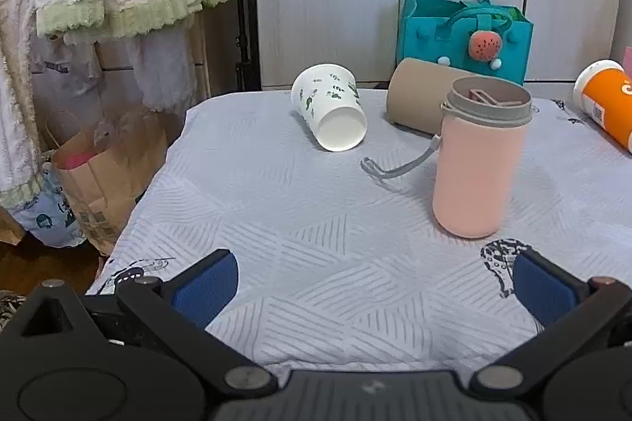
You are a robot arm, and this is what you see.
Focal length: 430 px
Would panning the wrist camera slightly left bring the orange cup located at column 606, row 95 nearer the image centre?
No
Which direction, left or right, in the image should the orange cup located at column 606, row 95 be carried to place it onto the grey lid located at column 485, row 108?
Left
Suppose the grey lid located at column 485, row 108 is pushed on its right side, camera view. Does it slide toward the white leaf-printed paper cup located at column 325, row 95?
Yes
